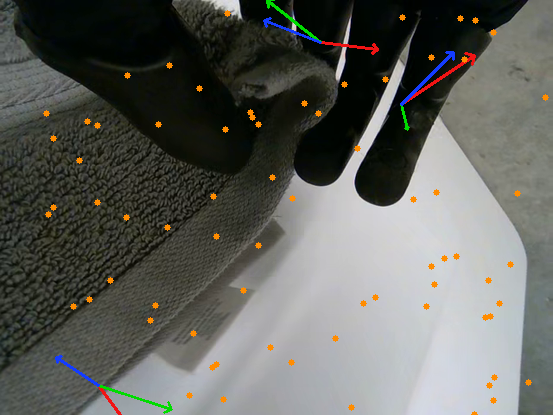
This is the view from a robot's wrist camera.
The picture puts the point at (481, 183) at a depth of 501 mm.
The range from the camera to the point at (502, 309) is 378 mm.
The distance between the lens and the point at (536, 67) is 424 mm.
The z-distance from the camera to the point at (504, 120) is 468 mm.
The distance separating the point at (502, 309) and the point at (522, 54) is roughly 316 mm.
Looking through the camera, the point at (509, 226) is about 498 mm away.
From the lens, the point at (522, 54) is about 426 mm away.
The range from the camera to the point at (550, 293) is 536 mm.
